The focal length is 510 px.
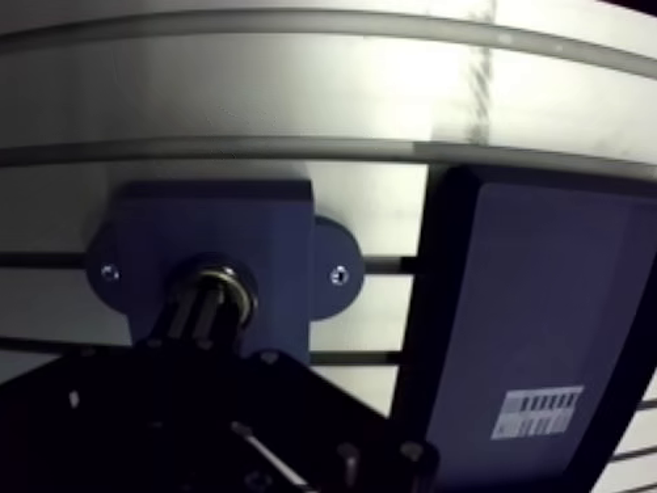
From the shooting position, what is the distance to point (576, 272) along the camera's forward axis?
0.217 m

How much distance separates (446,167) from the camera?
19.9 centimetres

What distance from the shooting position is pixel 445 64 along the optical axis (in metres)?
0.182

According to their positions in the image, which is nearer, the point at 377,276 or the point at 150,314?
the point at 150,314

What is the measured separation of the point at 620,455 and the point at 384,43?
315 millimetres

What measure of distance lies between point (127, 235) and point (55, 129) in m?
0.058

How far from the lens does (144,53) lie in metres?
0.172

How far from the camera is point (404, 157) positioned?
0.202 metres

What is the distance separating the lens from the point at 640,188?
19.3 cm

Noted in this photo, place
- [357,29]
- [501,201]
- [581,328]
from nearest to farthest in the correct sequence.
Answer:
[357,29]
[501,201]
[581,328]

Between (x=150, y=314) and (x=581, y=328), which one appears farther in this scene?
(x=581, y=328)

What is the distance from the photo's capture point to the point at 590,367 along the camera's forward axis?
9.53 inches

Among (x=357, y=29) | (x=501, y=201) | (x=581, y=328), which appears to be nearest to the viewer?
(x=357, y=29)

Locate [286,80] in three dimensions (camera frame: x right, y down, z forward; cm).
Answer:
(-1.5, -6.2, 18.1)

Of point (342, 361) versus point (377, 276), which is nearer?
point (377, 276)

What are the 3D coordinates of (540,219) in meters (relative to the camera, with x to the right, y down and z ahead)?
(0.093, -0.012, 0.205)

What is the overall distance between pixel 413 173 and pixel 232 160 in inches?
2.83

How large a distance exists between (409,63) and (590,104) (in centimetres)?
8.3

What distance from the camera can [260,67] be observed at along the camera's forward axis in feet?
0.585

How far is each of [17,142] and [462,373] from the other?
0.231 m

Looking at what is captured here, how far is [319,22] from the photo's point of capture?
178 millimetres

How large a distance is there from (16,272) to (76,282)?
0.109 ft

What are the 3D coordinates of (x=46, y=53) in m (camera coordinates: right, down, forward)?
(-0.111, -0.079, 0.167)
